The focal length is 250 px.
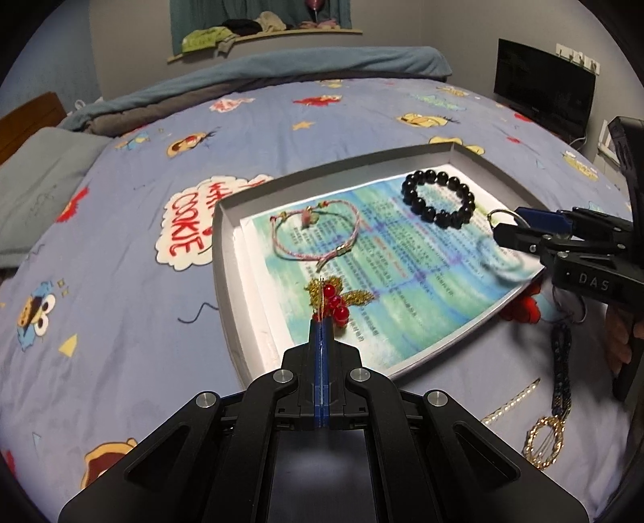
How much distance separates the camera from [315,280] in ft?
0.60

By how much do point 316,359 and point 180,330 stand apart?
0.12 meters

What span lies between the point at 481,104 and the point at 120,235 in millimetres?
1002

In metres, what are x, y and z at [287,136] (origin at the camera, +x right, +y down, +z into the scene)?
(-0.058, -0.219, 0.379)

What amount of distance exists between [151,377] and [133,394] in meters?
0.02

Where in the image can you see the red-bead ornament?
(336, 302)

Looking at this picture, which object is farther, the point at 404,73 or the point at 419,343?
the point at 404,73

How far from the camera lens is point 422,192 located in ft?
0.80

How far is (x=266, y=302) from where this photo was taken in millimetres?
174

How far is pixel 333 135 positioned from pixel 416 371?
365 mm

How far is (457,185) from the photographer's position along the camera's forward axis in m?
0.24

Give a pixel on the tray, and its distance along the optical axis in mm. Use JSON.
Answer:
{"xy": [226, 258], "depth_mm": 183}

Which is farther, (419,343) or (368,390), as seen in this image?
(419,343)

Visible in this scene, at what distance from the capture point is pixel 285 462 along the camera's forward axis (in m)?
0.10

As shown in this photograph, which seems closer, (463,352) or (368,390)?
(368,390)

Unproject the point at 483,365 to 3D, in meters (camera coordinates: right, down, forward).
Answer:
(0.105, 0.065, 0.127)

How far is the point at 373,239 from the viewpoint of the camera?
206 millimetres

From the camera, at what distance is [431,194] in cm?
24.1

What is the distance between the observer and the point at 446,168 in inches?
10.71
